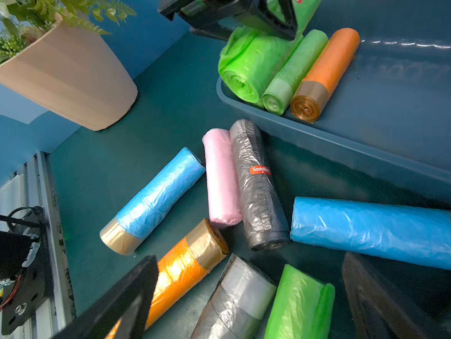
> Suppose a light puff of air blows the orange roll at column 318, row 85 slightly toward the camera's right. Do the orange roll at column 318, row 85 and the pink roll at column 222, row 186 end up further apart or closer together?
further apart
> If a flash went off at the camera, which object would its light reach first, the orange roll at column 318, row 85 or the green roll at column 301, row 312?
the green roll
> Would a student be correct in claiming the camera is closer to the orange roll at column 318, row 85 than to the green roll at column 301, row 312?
no
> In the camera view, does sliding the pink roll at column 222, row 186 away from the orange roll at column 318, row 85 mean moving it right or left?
left
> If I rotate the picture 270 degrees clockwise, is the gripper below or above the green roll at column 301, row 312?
below
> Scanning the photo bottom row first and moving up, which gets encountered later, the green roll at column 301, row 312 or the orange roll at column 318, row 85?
the orange roll
